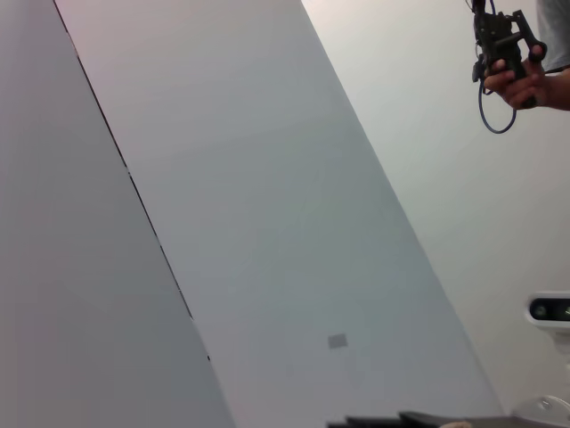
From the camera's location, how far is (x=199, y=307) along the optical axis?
36.90 inches

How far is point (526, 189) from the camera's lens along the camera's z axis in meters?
1.984

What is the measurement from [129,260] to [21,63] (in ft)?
1.143

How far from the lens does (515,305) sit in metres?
2.050

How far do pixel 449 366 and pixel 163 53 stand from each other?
2.494 feet

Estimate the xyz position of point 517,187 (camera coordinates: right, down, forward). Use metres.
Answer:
(0.870, -0.105, 2.001)

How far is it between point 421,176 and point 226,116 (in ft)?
4.482

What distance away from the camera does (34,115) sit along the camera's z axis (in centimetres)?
81.9

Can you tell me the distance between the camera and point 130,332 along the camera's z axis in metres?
0.788

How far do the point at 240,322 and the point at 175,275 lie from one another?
0.462 ft

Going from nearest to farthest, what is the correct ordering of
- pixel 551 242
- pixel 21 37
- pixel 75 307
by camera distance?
1. pixel 75 307
2. pixel 21 37
3. pixel 551 242

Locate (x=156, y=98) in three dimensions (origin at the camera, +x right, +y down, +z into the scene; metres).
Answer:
(-0.222, -0.214, 0.987)

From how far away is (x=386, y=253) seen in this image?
0.979 meters

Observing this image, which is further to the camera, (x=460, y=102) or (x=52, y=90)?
(x=460, y=102)

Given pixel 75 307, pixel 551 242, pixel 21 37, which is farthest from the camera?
pixel 551 242

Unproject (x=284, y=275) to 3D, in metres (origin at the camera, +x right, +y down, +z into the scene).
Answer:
(0.010, 0.106, 0.957)

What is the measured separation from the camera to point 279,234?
96.8 centimetres

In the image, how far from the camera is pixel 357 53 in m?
2.255

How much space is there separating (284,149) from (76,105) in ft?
1.204

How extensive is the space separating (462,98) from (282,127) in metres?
1.299

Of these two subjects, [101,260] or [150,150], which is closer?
[101,260]

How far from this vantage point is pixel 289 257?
96.3cm

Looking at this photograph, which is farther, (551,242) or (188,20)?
(551,242)
